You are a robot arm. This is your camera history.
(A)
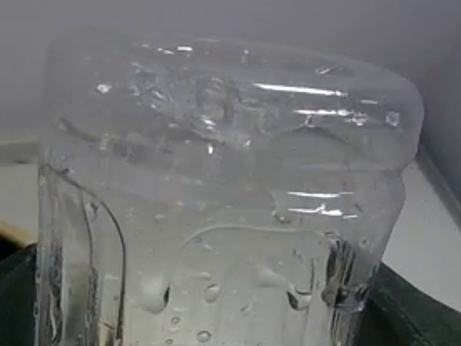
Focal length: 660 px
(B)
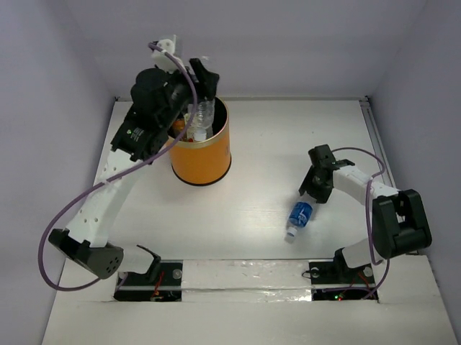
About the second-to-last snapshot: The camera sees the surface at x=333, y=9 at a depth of 76.0 centimeters.
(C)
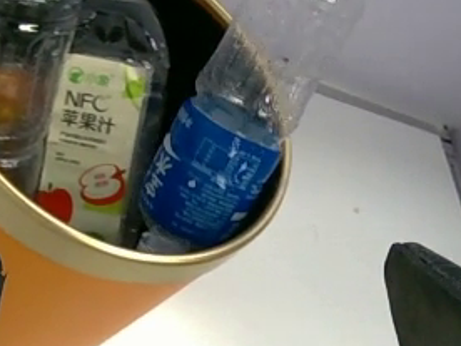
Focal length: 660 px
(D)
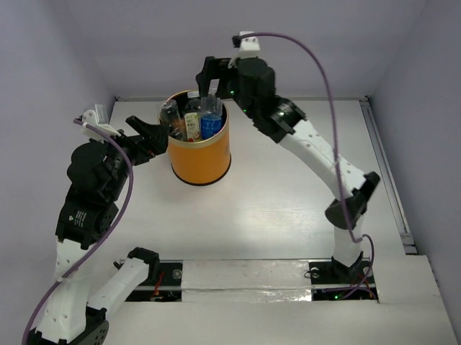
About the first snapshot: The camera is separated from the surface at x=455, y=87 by 93.0 centimeters.
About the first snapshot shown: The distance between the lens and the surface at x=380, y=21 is 81.5 centimeters.
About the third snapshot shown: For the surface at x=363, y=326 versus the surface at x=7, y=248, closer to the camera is the surface at x=7, y=248.
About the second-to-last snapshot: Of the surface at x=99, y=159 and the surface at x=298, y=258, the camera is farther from the surface at x=298, y=258.
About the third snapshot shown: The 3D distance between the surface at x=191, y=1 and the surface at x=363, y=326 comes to 46.5 centimeters.
